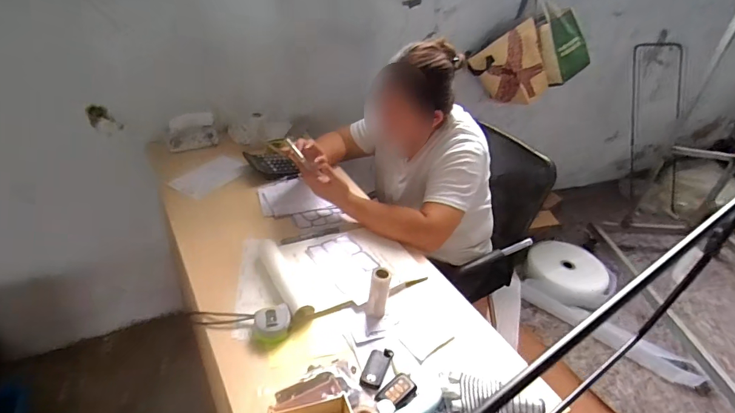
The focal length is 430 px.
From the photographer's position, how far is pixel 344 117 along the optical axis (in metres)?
1.52

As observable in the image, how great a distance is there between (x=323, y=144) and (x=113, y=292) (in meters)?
0.98

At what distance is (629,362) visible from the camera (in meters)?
1.76

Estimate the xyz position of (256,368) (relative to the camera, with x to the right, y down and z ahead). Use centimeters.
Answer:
(-18.3, 26.9, 71.3)

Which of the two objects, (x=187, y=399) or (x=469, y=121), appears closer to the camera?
(x=469, y=121)

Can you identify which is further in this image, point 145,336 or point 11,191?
point 145,336

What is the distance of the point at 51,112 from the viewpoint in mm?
1269

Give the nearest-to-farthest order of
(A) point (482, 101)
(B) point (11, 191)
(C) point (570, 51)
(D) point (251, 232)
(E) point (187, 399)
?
(D) point (251, 232) → (B) point (11, 191) → (E) point (187, 399) → (C) point (570, 51) → (A) point (482, 101)

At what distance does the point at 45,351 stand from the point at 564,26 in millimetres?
2248

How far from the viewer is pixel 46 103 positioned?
1.25 metres

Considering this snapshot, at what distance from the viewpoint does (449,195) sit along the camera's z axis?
3.457 feet

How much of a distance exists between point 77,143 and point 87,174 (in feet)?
0.35

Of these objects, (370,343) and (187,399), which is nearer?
(370,343)

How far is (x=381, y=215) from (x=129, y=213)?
3.397 feet

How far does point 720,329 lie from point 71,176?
2640 millimetres

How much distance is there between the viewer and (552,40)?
1.72 m

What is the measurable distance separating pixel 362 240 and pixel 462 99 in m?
1.27

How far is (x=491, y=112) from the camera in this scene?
2071mm

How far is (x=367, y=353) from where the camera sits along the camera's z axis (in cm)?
75.8

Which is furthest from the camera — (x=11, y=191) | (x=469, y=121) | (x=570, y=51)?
(x=570, y=51)

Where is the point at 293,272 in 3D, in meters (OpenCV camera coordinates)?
(-0.147, 0.130, 0.849)

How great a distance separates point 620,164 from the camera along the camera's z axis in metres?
2.54

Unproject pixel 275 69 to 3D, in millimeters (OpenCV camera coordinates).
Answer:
(-296, -441, 1387)
